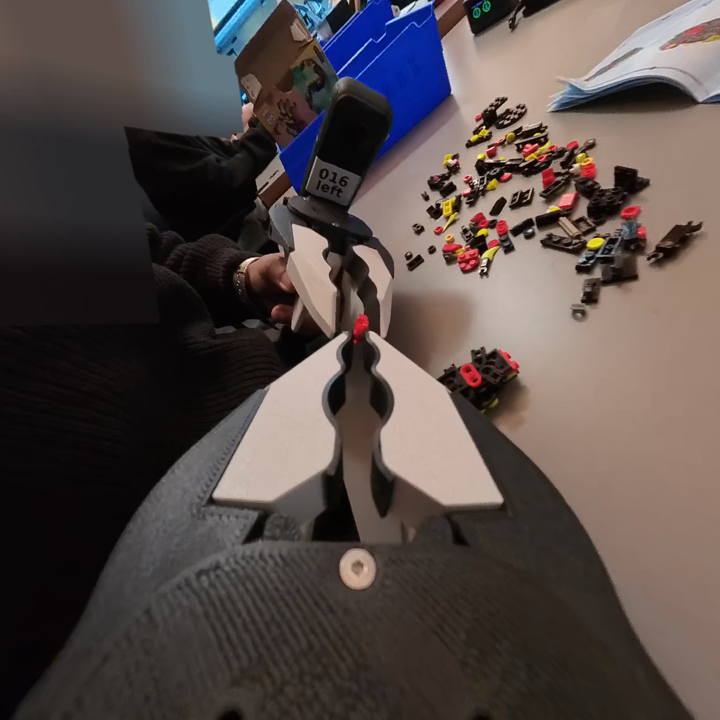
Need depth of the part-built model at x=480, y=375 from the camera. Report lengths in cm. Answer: The part-built model at x=480, y=375 sits about 16.9 cm away.
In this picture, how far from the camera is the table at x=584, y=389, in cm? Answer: The table at x=584, y=389 sits about 15.4 cm away.
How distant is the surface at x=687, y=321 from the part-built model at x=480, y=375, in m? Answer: Roughly 0.096 m.
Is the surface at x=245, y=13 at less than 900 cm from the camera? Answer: Yes
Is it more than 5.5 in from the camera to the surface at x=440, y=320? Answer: Yes
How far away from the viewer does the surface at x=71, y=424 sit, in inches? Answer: I'd estimate 6.1 in.
